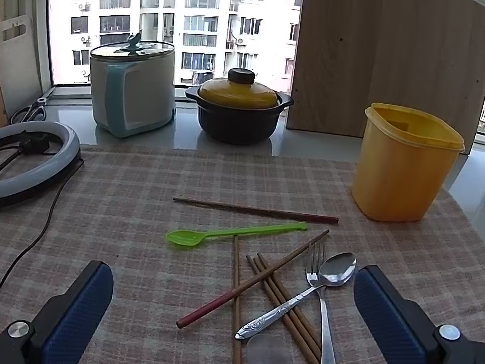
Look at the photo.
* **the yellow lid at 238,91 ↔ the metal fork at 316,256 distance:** 0.312 meters.
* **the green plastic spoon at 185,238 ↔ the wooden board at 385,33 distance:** 0.574 meters.
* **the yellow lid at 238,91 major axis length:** 0.132 meters.
